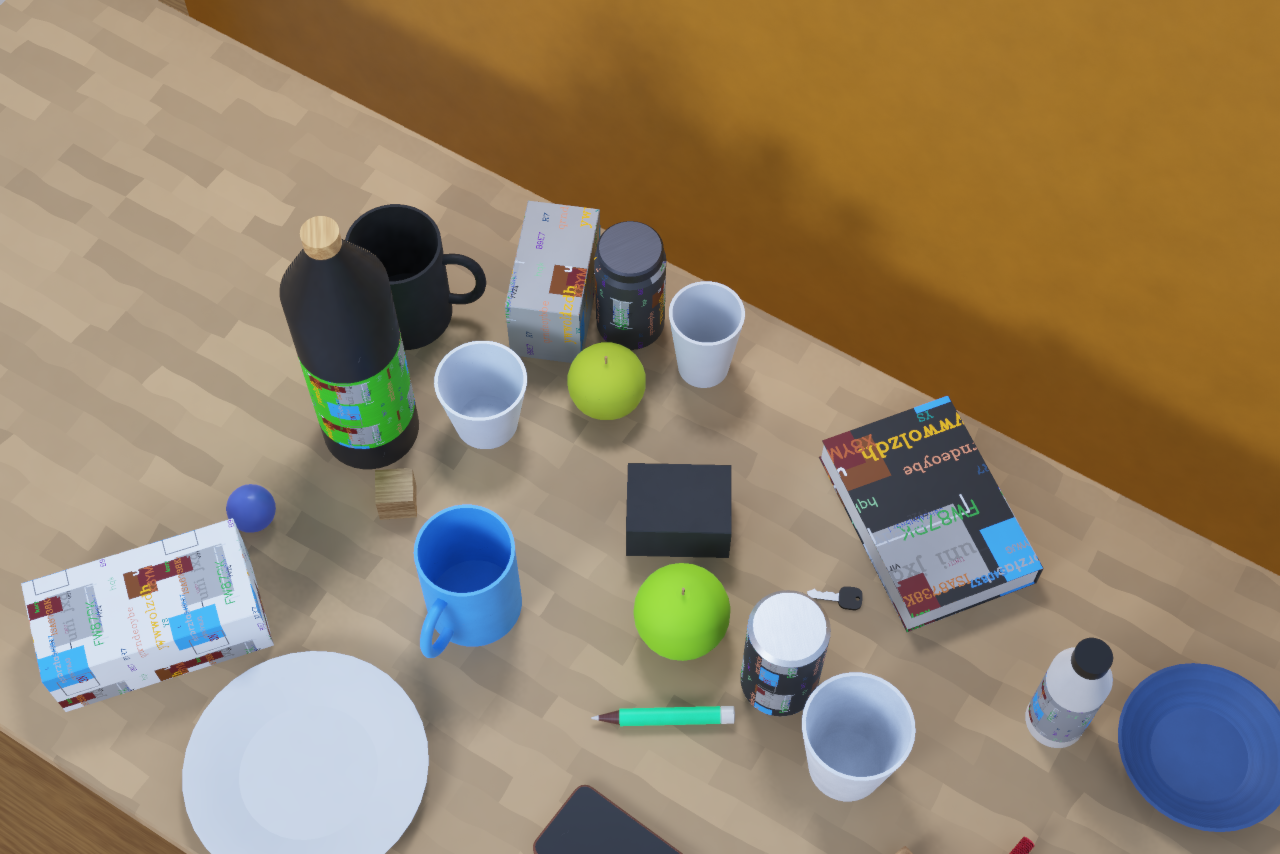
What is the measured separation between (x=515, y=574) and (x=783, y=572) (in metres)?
0.245

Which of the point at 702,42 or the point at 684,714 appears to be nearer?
the point at 684,714

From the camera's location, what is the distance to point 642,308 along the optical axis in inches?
64.19

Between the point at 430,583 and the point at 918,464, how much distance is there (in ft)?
1.473

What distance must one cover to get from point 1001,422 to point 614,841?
0.718 metres

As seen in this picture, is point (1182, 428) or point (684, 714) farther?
point (1182, 428)

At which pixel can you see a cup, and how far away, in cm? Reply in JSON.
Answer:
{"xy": [705, 323], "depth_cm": 166.9}

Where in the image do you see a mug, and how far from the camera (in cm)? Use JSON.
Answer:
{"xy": [405, 258], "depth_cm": 171.1}

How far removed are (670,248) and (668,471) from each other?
52.2 cm

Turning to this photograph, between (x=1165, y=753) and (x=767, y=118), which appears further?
(x=767, y=118)

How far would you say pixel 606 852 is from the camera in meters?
1.460

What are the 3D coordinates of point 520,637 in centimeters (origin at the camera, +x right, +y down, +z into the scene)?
(-10.3, 18.1, 155.8)

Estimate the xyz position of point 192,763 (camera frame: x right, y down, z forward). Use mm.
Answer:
(-368, 276, 1485)

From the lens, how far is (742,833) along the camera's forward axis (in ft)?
4.844

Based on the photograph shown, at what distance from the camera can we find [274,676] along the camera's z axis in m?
1.525

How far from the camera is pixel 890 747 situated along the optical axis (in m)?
1.473

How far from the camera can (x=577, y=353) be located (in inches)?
65.83

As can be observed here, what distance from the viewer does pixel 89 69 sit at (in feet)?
6.090

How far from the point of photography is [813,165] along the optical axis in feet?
5.804
